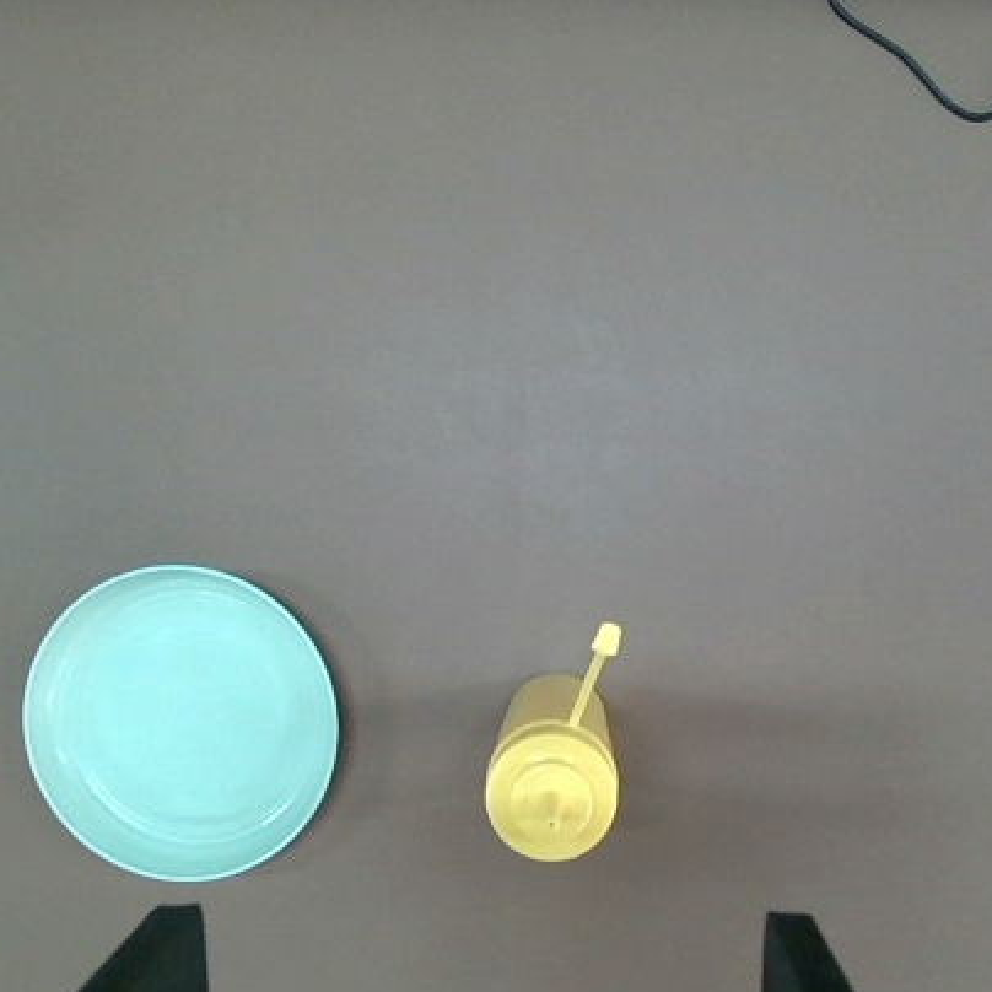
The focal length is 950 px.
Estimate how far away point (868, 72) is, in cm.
56.9
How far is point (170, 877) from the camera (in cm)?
59.1
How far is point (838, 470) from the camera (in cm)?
58.6
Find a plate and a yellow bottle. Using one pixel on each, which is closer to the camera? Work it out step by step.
Plate: pixel (182, 703), depth ≈ 60.4 cm
Yellow bottle: pixel (553, 789), depth ≈ 43.1 cm
Compare the depths: 43.1 < 60.4
Closer: yellow bottle
